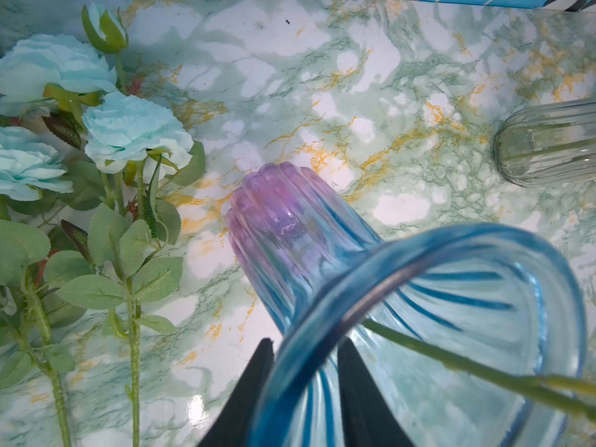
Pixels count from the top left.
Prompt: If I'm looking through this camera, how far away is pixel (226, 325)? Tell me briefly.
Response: Somewhere near 26.9 cm.

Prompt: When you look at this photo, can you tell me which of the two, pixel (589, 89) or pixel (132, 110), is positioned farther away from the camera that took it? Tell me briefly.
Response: I think pixel (589, 89).

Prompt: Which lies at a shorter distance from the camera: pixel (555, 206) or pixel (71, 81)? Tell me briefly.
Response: It looks like pixel (71, 81) is nearer.

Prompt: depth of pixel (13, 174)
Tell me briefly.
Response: It's about 16.5 cm away.

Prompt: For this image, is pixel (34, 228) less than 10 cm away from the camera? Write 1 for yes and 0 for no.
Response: 0

